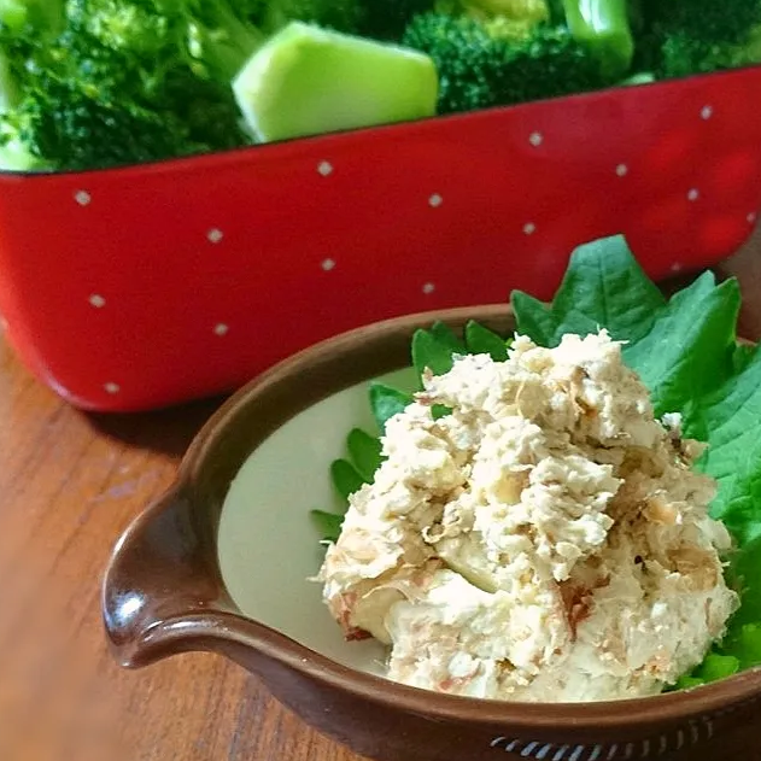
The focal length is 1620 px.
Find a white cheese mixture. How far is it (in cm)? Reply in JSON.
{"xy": [534, 536], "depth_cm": 29.8}
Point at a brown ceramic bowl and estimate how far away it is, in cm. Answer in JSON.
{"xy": [338, 685], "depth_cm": 27.3}
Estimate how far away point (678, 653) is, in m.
0.30
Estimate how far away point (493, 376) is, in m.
0.31
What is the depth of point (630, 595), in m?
0.30
